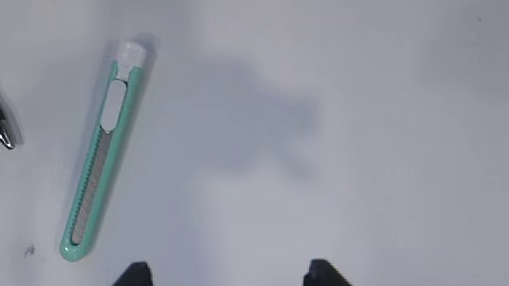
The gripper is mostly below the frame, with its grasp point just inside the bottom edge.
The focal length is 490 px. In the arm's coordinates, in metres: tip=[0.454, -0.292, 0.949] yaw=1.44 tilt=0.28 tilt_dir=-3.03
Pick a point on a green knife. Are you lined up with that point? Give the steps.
Green knife: pixel (105, 152)
Going straight down, the gripper lands at: (240, 174)
Gap right in the image ≈ -0.075 m
Gap up in the image ≈ 0.013 m
Image right, in the arm's axes = (cos(yaw), sin(yaw)) = (cos(1.44), sin(1.44)) = (0.130, 0.991)
Image up, in the arm's axes = (-sin(yaw), cos(yaw)) = (-0.991, 0.130)
Move = gap right × image right + gap up × image up = -0.075 × (0.130, 0.991) + 0.013 × (-0.991, 0.130) = (-0.023, -0.073) m
Goal = tip + move = (0.454, -0.292) + (-0.023, -0.073) = (0.431, -0.365) m
Length of the move = √((-0.023)² + (-0.073)²) = 0.077 m
Lined up (within 0.02 m)? 0.077 ≥ 0.02, so no
